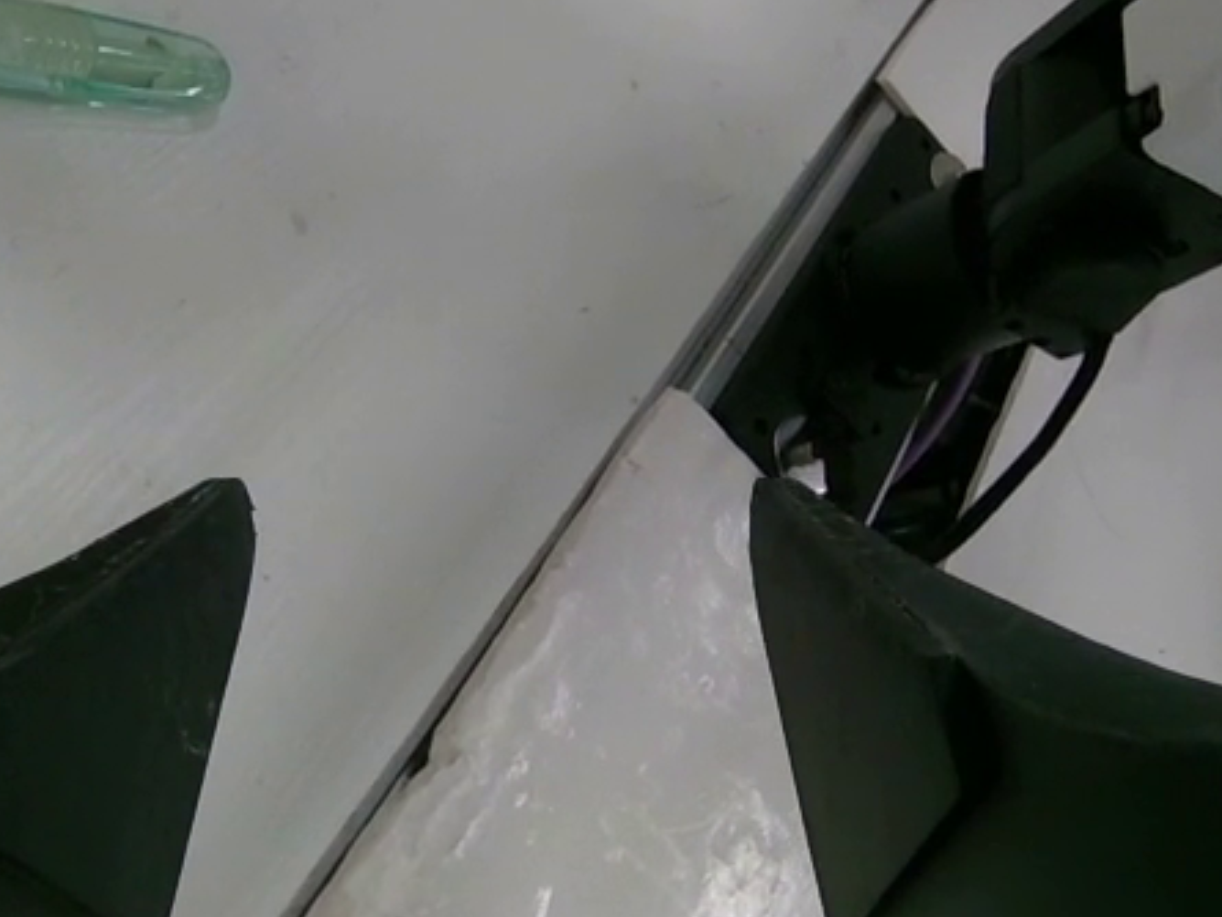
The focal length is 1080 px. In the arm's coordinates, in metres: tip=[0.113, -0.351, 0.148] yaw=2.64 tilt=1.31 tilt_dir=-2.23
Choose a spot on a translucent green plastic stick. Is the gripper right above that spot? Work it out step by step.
Translucent green plastic stick: pixel (48, 48)
Spot straight below the gripper: (220, 632)
Gap right in the image: about -0.062 m
Gap up in the image: about 0.137 m
Image right, in the arm's axes = (cos(yaw), sin(yaw)) = (cos(2.64), sin(2.64)) = (-0.877, 0.481)
Image up, in the arm's axes = (-sin(yaw), cos(yaw)) = (-0.481, -0.877)
Move = gap right * image right + gap up * image up = -0.062 * (-0.877, 0.481) + 0.137 * (-0.481, -0.877) = (-0.012, -0.150) m
New position = tip + move = (0.113, -0.351) + (-0.012, -0.150) = (0.101, -0.501) m
Distance to move = sqrt((-0.012)^2 + (-0.150)^2) = 0.150 m
Lined up (within 0.02 m)? 0.150 >= 0.02, so no
